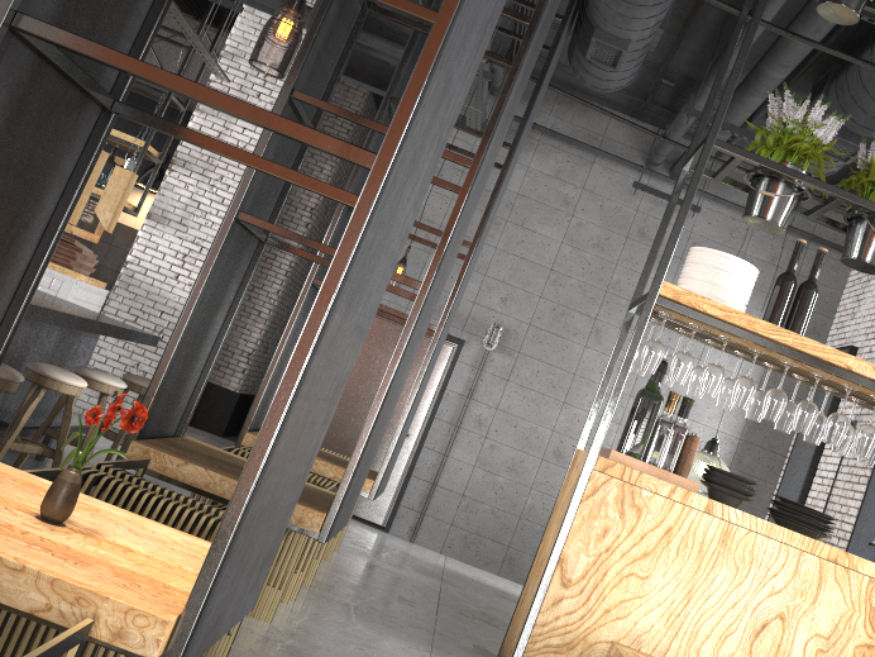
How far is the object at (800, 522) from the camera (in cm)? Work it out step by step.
Endpoints: (770, 506), (831, 530)
Physical size ≈ 29.3 cm
Apparent size = √((831 - 770)² + (530 - 506)²) = 66 px
Focal length ≈ 1120 px
Depth = focal length × physical size / apparent size = 1120 × 29.3 / 66 = 497.2 cm
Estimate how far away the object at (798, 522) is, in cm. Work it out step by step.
Endpoints: (768, 513), (833, 525)
Physical size ≈ 29.4 cm
Apparent size = √((833 - 768)² + (525 - 513)²) = 66 px
Depth = focal length × physical size / apparent size = 1120 × 29.4 / 66 = 498.9 cm
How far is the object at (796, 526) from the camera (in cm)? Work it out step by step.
Endpoints: (767, 517), (832, 530)
Physical size ≈ 29.5 cm
Apparent size = √((832 - 767)² + (530 - 517)²) = 66 px
Depth = focal length × physical size / apparent size = 1120 × 29.5 / 66 = 500.6 cm
